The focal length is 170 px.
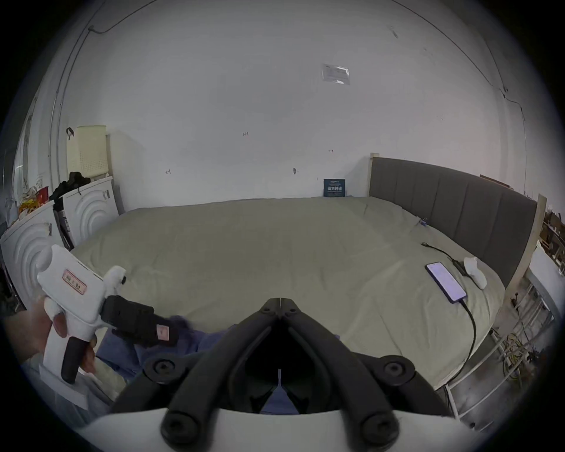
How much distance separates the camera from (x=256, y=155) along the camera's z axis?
1.093m

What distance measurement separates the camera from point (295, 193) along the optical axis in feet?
4.004

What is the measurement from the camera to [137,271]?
1.253ft

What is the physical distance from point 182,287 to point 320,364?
423 millimetres

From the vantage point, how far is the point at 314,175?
1.178 meters

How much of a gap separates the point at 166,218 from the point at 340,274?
0.928 meters

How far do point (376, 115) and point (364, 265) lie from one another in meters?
1.259

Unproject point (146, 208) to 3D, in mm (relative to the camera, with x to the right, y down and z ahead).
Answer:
(-1106, -144, 1071)

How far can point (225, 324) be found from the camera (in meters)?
0.280

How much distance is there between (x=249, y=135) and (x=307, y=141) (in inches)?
16.02

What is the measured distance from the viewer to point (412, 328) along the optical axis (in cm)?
22.9

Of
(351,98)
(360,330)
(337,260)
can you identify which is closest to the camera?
(360,330)

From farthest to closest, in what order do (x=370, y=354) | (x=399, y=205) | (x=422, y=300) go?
(x=399, y=205), (x=422, y=300), (x=370, y=354)

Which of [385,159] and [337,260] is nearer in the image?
[337,260]

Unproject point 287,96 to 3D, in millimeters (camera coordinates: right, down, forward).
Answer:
(31, -899, 938)

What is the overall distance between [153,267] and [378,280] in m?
0.649

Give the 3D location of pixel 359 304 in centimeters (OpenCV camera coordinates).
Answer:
(16.6, 16.9, 31.4)

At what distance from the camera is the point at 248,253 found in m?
0.505

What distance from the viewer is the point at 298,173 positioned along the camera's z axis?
116.3cm

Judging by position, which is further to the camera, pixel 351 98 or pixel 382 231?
pixel 351 98

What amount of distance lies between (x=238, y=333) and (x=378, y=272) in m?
0.440

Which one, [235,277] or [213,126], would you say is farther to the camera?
[213,126]

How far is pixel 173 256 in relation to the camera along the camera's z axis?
47.7 cm
